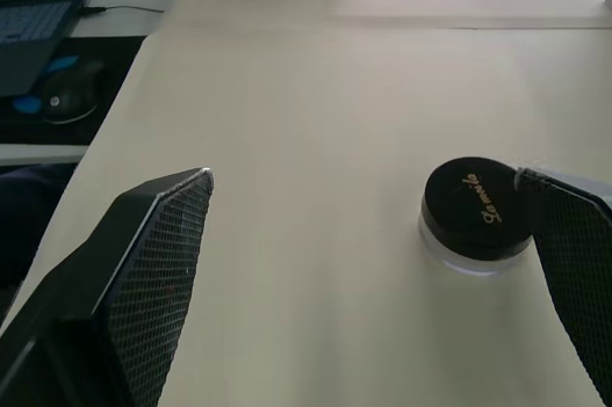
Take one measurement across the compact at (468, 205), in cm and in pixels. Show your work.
Real size ≈ 5.3 cm
Edge pixels: (457, 159), (485, 272)
Size in the image = √((485 - 457)² + (272 - 159)²) = 116 px
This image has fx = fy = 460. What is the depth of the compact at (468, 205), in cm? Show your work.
Depth = focal length × real size / size in the image = 460 × 5.3 / 116 = 21.0 cm
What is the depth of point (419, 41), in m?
0.341
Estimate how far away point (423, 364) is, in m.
0.178
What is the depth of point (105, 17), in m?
0.687
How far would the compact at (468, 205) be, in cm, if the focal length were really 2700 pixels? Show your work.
Depth = focal length × real size / size in the image = 2700 × 5.3 / 116 = 123.4 cm
